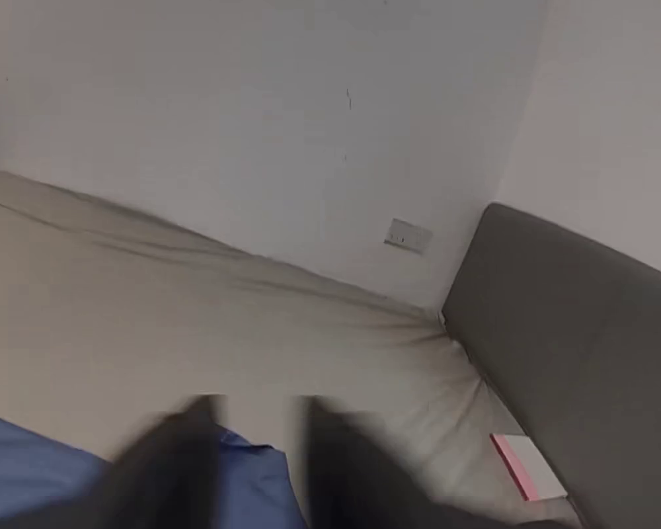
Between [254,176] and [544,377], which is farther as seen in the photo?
[254,176]

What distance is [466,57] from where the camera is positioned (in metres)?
1.239

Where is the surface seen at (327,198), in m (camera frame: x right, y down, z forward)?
(-0.008, -0.238, 1.351)

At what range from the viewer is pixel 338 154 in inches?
51.26

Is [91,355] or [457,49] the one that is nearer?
[91,355]

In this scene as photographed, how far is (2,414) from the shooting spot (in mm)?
355

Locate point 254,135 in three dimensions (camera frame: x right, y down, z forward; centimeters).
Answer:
(-25.9, -45.1, 124.1)

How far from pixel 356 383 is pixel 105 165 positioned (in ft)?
3.796

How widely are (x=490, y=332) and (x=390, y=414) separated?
55.8cm

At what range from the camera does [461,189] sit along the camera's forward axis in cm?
140.0

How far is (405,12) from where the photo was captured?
1.160 m

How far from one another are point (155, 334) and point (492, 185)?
4.303ft

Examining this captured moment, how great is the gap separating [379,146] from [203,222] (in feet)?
2.299

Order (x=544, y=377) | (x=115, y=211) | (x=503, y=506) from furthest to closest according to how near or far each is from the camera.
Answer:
(x=115, y=211) → (x=544, y=377) → (x=503, y=506)

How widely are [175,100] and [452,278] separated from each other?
1.270m

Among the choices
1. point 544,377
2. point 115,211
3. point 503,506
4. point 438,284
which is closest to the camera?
point 503,506

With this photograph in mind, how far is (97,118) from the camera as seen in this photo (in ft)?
3.691

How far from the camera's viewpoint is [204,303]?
35.56 inches

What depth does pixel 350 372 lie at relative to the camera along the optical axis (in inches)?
34.39

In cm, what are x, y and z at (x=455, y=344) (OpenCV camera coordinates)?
(45.2, 28.3, 129.1)

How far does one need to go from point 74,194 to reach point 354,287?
1152mm

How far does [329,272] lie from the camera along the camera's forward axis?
144.4 centimetres
